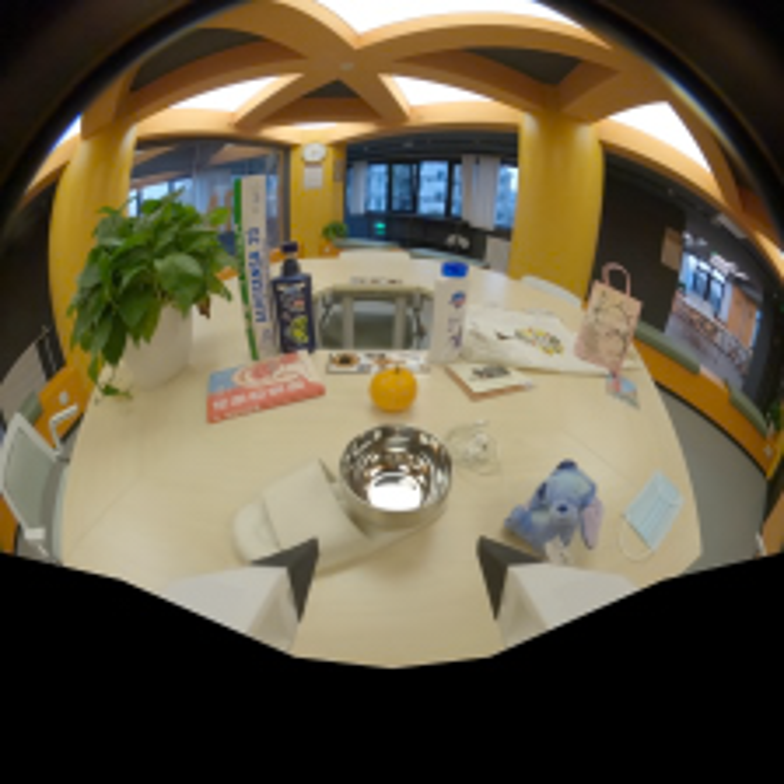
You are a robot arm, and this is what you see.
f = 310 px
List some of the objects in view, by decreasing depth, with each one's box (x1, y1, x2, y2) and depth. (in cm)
1. green potted plant: [322, 220, 350, 252]; 456.5 cm
2. pink paper bag: [574, 262, 640, 374]; 62.7 cm
3. dark blue bottle: [273, 242, 315, 354]; 54.0 cm
4. white bottle: [427, 262, 469, 364]; 53.1 cm
5. red book: [206, 350, 326, 424]; 52.4 cm
6. orange fruit: [371, 364, 416, 413]; 45.1 cm
7. clear glass cup: [444, 420, 500, 476]; 42.0 cm
8. silver metal bowl: [340, 427, 452, 528]; 31.7 cm
9. blue plush toy: [504, 462, 602, 553]; 25.3 cm

